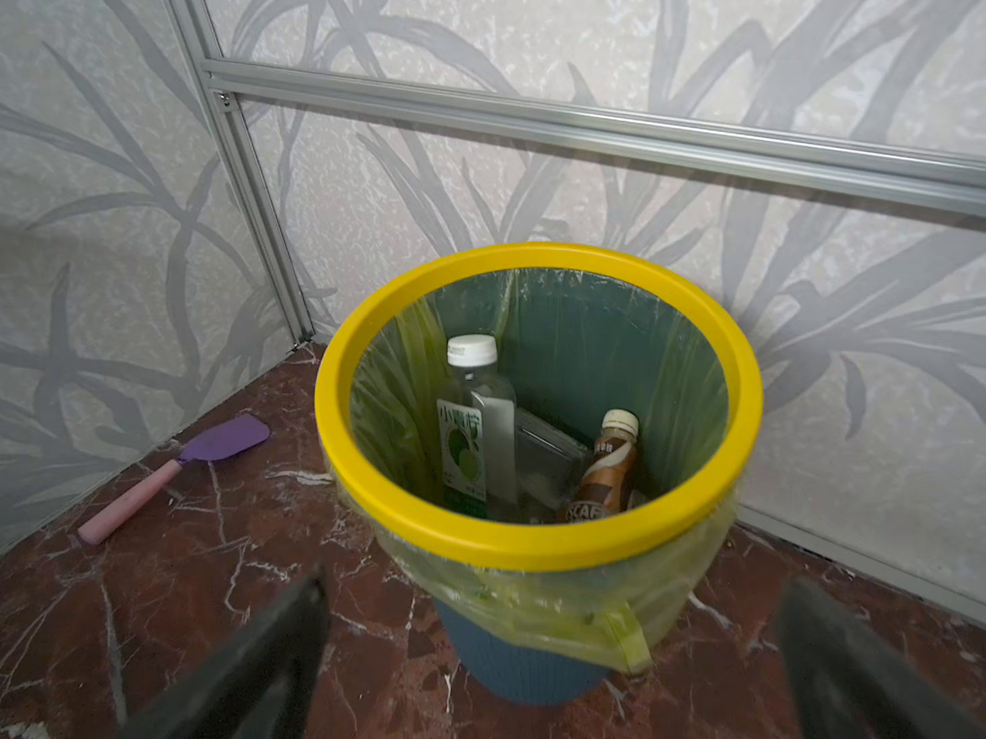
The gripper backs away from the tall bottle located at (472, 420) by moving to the right.
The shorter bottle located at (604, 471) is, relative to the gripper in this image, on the right.
